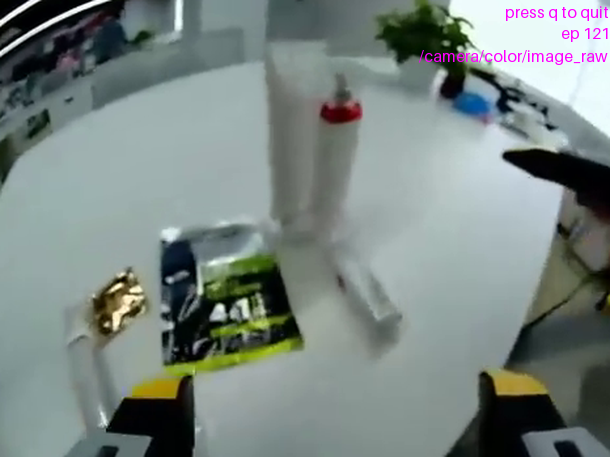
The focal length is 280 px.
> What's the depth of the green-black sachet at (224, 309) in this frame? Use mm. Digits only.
219
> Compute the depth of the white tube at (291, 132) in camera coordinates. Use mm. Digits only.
198
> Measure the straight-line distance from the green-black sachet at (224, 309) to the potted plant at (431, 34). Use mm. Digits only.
976
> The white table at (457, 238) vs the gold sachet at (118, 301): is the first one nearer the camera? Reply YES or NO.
NO
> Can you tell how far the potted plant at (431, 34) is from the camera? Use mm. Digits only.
684
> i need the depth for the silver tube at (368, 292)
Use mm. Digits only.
208
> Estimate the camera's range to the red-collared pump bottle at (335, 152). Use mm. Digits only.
238
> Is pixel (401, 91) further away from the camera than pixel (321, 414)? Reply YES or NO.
YES
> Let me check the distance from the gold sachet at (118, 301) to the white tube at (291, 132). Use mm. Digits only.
218
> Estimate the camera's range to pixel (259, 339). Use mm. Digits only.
202
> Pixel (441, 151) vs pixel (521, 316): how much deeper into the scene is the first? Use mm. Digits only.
255
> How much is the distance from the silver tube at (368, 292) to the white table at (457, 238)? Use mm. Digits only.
167
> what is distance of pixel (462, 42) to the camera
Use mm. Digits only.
670
